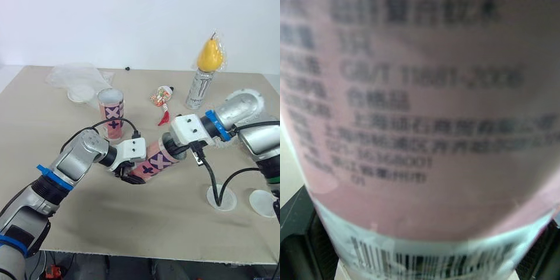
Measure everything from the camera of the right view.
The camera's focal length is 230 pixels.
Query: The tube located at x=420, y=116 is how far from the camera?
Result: 42 millimetres
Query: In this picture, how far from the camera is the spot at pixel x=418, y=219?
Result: 52 millimetres
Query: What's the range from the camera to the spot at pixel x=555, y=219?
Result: 63 millimetres
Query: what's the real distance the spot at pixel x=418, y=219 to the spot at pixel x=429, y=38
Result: 38 millimetres
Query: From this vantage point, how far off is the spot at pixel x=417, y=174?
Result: 47 millimetres
